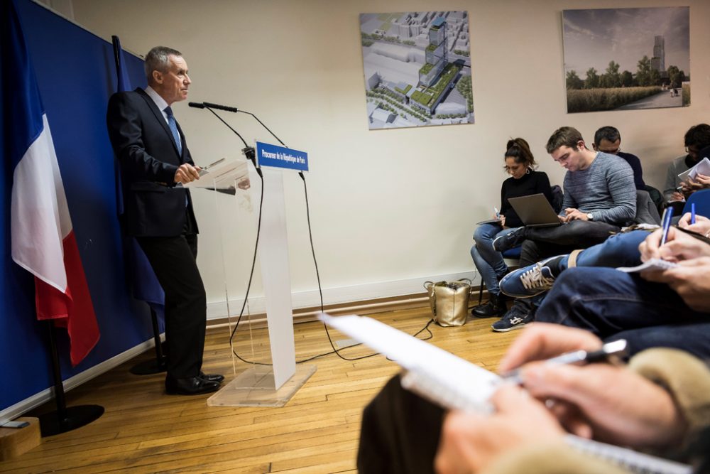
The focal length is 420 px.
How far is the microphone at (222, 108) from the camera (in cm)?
208.6
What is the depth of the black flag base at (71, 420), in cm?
190.7
